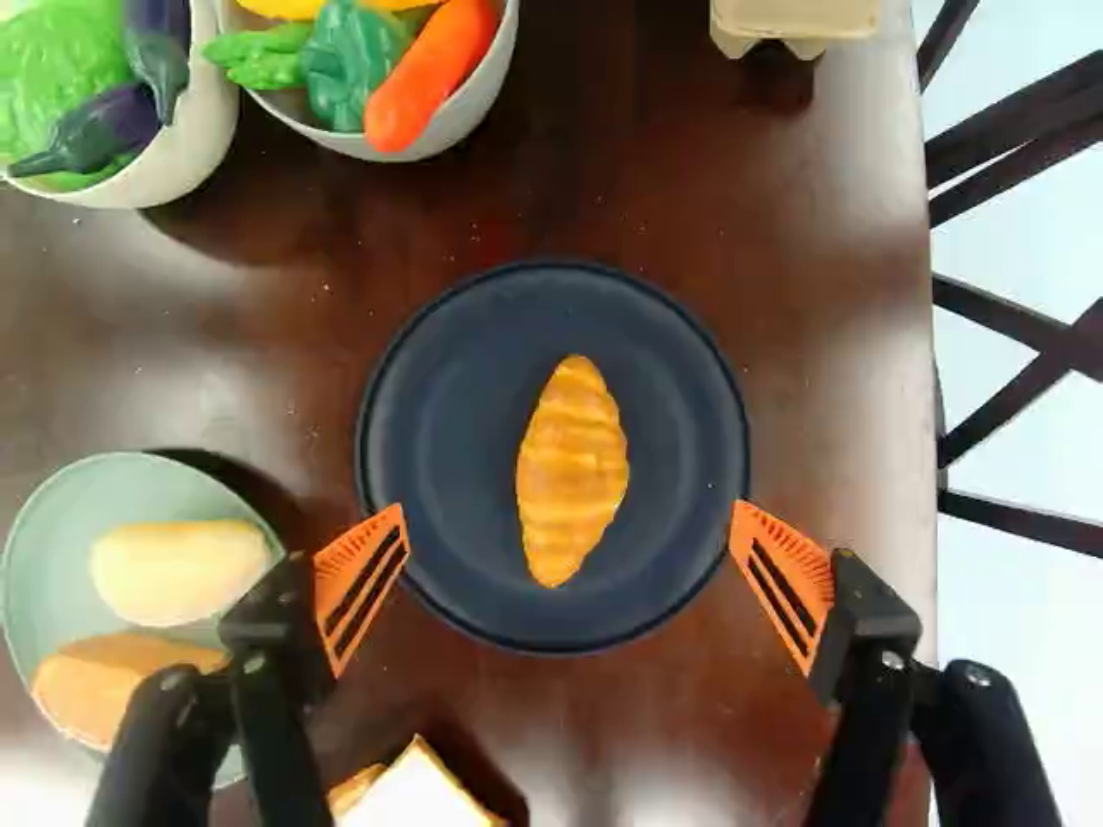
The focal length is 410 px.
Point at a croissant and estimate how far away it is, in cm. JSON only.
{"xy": [573, 460], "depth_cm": 23.2}
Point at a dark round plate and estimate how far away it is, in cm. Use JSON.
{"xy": [454, 388], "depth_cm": 27.7}
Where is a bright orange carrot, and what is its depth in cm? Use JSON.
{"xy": [450, 47], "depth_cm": 20.0}
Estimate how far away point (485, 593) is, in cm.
28.4
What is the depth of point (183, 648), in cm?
28.5
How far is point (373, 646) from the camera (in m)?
0.297
